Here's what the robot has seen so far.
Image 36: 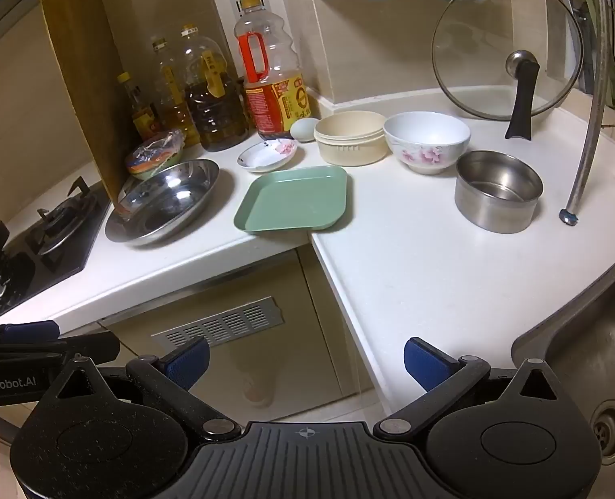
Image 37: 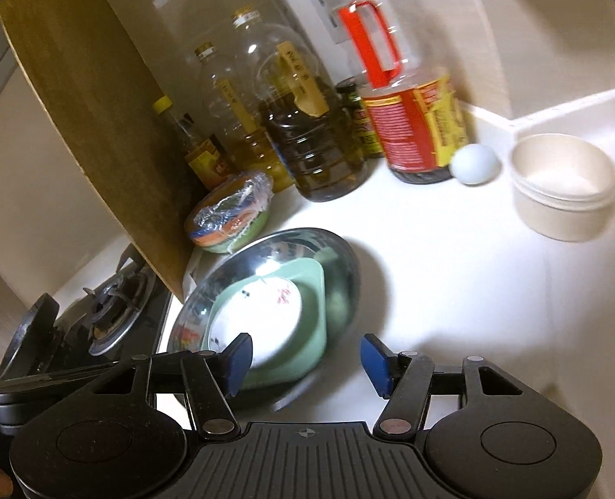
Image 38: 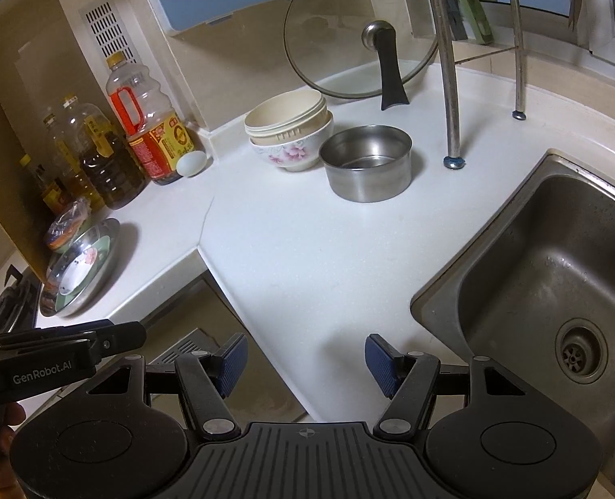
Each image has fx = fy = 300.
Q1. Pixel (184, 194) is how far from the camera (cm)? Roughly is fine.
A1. 50 cm.

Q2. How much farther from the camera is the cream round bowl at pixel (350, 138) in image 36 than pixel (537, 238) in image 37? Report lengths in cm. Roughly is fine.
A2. 19 cm.

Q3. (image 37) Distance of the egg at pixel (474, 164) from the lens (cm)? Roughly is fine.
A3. 28 cm.

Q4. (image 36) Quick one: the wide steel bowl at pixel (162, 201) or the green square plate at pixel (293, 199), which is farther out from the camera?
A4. The wide steel bowl.

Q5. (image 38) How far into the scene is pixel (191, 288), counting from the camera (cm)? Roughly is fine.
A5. 41 cm.

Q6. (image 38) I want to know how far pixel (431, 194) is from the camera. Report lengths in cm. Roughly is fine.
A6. 33 cm.

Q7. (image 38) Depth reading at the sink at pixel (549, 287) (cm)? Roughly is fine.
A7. 38 cm.

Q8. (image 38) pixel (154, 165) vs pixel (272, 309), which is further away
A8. Pixel (154, 165).

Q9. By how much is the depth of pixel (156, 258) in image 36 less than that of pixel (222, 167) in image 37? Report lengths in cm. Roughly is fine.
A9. 12 cm.

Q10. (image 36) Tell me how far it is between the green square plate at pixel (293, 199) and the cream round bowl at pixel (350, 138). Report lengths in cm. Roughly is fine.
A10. 12 cm.

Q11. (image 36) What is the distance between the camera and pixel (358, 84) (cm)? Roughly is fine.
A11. 48 cm.

